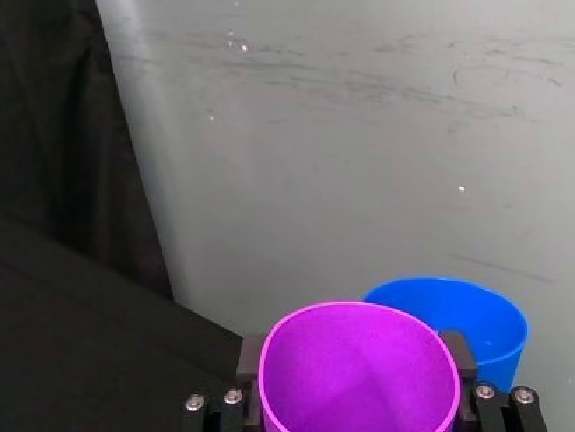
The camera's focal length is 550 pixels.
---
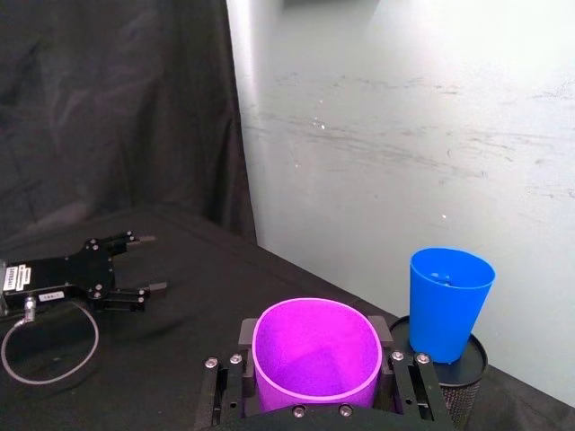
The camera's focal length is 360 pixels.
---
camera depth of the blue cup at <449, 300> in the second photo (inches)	10.2
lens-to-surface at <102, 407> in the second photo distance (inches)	14.1
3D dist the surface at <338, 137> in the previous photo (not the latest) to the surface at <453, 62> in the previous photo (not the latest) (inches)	7.5
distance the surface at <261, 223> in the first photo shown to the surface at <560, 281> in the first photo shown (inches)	17.5
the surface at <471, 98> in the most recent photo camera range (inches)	24.1
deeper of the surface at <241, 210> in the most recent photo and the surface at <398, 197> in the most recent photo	surface at <241, 210> in the most recent photo
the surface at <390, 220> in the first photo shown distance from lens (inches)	27.8
